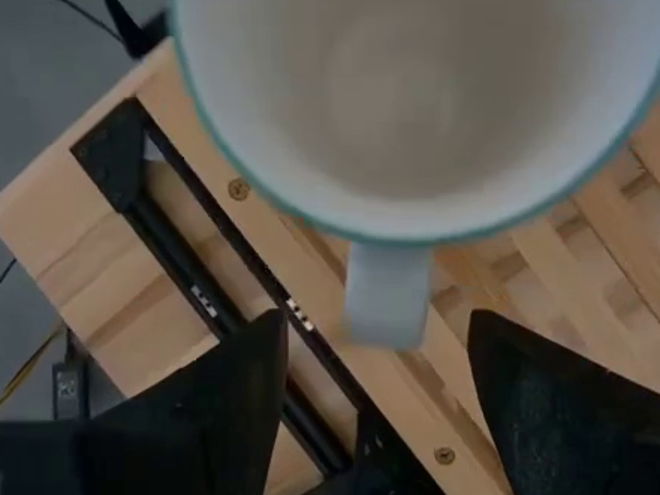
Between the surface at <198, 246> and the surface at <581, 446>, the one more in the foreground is the surface at <581, 446>.
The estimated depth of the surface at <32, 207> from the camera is 41 cm.
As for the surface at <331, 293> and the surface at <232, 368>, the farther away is the surface at <331, 293>.
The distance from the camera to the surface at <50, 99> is 128 cm.
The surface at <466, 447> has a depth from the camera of 20 cm.
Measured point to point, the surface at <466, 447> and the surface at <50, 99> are 142 cm apart.
